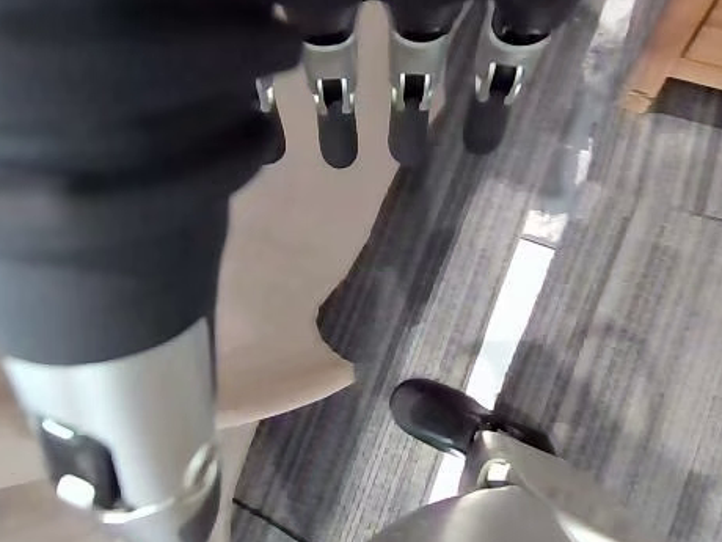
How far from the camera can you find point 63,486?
0.082 metres

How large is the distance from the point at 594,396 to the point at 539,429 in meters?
0.082

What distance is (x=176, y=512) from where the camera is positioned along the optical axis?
0.088 metres

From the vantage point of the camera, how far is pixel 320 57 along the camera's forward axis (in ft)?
0.481

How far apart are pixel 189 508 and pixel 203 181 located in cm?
6.2

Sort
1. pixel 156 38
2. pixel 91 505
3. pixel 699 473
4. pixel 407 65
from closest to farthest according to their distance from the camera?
1. pixel 156 38
2. pixel 91 505
3. pixel 407 65
4. pixel 699 473

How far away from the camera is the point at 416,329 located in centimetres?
70.4

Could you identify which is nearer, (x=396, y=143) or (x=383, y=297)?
(x=396, y=143)

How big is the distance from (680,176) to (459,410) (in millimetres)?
437

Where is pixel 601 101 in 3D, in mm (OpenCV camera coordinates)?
(343, -242, 700)

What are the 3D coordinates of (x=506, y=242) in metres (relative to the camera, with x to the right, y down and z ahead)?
(0.205, -0.040, 0.696)

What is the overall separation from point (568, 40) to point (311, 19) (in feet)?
2.479

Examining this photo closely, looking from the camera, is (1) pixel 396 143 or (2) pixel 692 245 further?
(2) pixel 692 245

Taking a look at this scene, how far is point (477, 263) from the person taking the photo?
70.0cm

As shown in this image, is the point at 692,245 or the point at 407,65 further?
the point at 692,245

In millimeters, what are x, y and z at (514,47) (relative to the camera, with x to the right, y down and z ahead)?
(41, -59, 130)

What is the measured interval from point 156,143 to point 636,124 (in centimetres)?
77.4

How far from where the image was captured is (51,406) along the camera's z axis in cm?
7.4

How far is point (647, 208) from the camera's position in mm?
667

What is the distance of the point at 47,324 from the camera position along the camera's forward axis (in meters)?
0.065

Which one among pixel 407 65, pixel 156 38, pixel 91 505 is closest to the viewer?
pixel 156 38

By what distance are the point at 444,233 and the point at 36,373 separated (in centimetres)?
67.2

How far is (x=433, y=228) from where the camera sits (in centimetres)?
72.2
